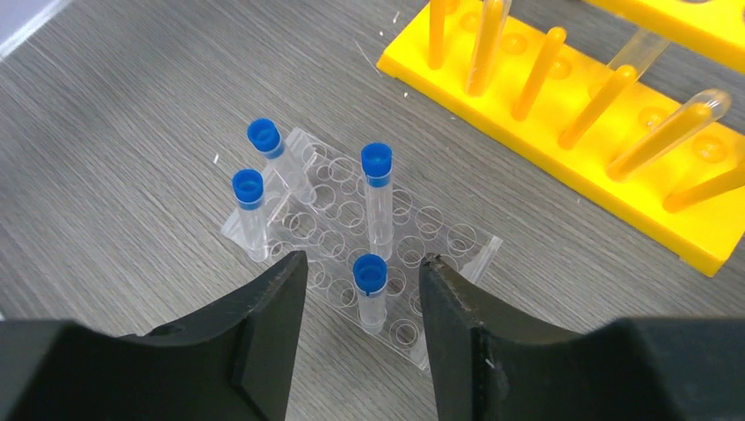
- How far forward, along the gripper's axis, is the yellow tube rack at 678,199 from the tips of the jaws? Use a full sentence.
- The approach-axis offset between the TCP and the yellow tube rack at 678,199 is 0.049 meters.
- The small blue-capped tube at 262,132, left or right of the fingertips, and how much? Use a full sentence.
- The left/right displacement of the small blue-capped tube at 262,132 relative to the tool tip is 0.043 meters left.
- The yellow tube rack at 678,199 - right of the hand or not? Reply YES or NO.
- YES
- Please estimate how far the small blue-capped tube at 262,132 lies ahead of the gripper tips along its pointing axis. Use a full sentence.
- The gripper's remaining advance to be level with the small blue-capped tube at 262,132 is 0.052 meters.
